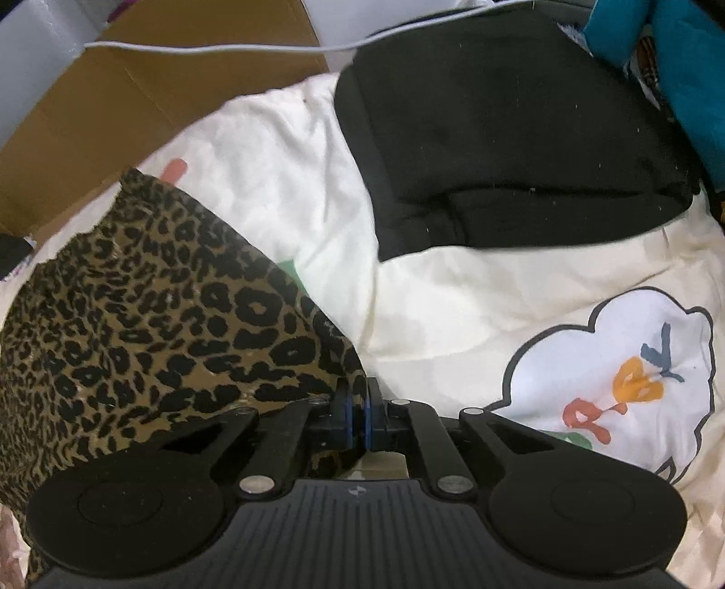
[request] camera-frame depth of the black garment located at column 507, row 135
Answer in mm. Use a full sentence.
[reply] The black garment located at column 507, row 135 lies at roughly 179 millimeters from the camera.
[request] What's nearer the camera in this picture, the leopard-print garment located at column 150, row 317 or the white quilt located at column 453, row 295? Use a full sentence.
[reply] Depth-wise, of the leopard-print garment located at column 150, row 317 and the white quilt located at column 453, row 295, the nearer is the white quilt.
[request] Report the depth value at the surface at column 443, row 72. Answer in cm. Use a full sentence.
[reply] The distance from the camera to the surface at column 443, row 72 is 21.4 centimeters.
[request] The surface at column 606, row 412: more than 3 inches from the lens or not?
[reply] yep
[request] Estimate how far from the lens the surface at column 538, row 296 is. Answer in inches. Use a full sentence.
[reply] Along the camera's viewing axis, the surface at column 538, row 296 is 6.6 inches out.
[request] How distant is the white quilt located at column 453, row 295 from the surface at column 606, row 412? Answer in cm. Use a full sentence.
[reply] The vector from the surface at column 606, row 412 to the white quilt located at column 453, row 295 has a length of 10.8 centimeters.
